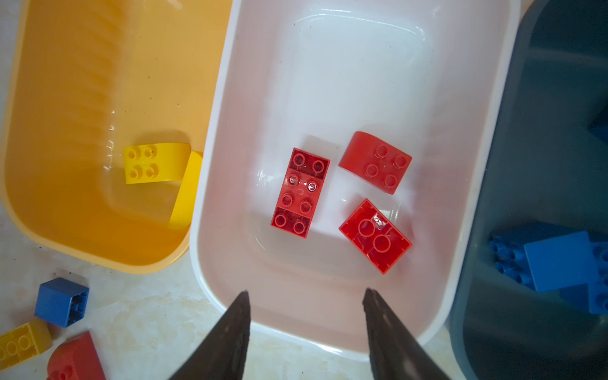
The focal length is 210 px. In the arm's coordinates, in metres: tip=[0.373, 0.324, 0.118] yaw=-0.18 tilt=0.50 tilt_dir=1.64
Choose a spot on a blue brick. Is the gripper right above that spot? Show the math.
Blue brick: at (62, 296)
Spot straight below the gripper: (319, 243)
Error right in the image: about -0.254 m
Error up in the image: about -0.054 m
Image right, in the arm's axes = (cos(yaw), sin(yaw)) = (cos(-0.18), sin(-0.18)) = (0.984, -0.179)
Image up, in the arm's axes = (-sin(yaw), cos(yaw)) = (0.179, 0.984)
Move = error right * image right + error up * image up = -0.254 * (0.984, -0.179) + (-0.054) * (0.179, 0.984) = (-0.260, -0.008) m
Target = tip + move = (0.373, 0.324) + (-0.260, -0.008) = (0.113, 0.316) m
Length of the move = sqrt((-0.260)^2 + (-0.008)^2) = 0.260 m
Lined up (within 0.02 m)? 0.260 >= 0.02, so no
